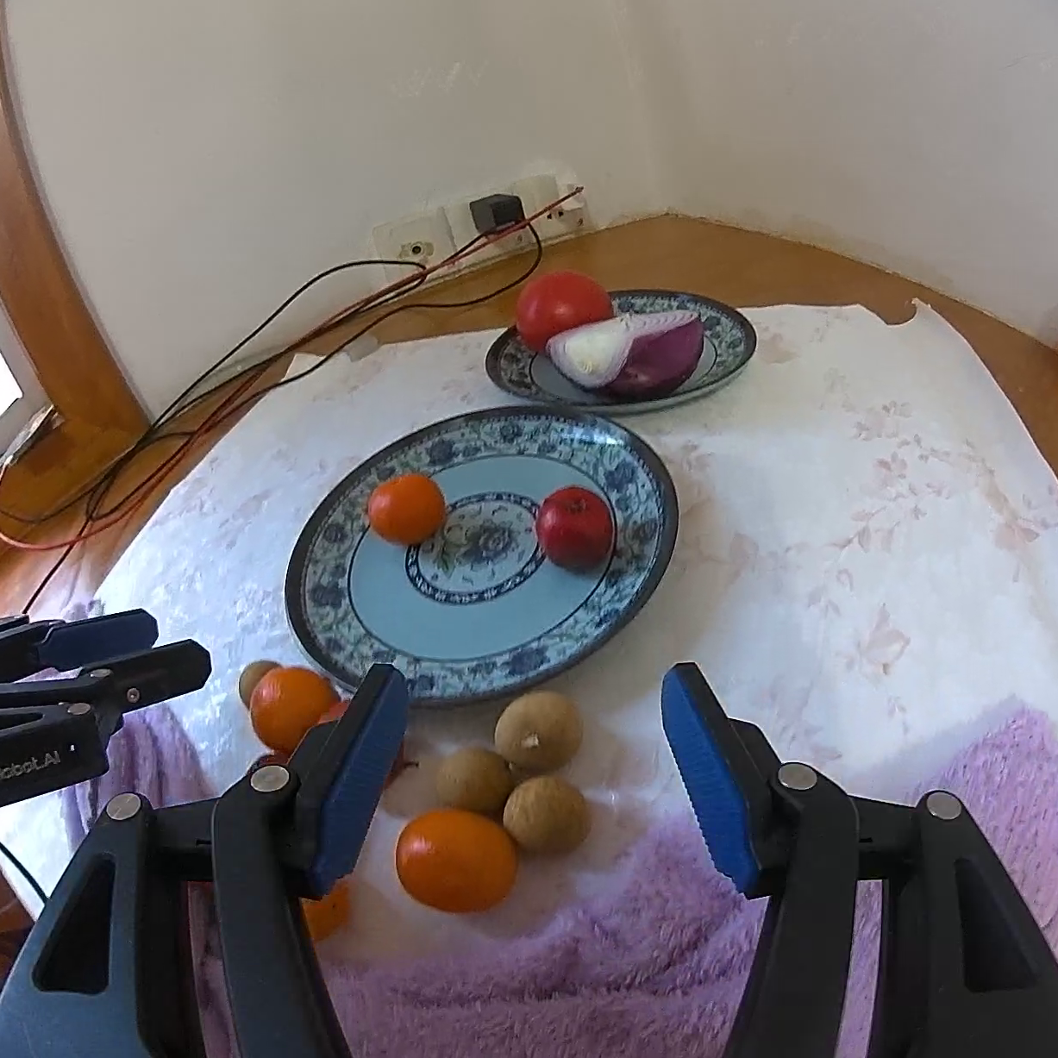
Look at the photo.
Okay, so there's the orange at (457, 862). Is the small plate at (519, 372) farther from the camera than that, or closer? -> Farther
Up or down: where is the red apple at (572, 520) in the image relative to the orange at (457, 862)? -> Up
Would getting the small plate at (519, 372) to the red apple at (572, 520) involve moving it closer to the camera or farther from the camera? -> Closer
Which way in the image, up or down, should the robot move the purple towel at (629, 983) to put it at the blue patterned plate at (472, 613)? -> Up
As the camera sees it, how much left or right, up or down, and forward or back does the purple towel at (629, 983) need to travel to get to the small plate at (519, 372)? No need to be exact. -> Left 1 in, up 9 in, forward 10 in
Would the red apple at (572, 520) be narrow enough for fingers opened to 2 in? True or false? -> True
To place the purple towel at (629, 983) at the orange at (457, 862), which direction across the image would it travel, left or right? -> Left
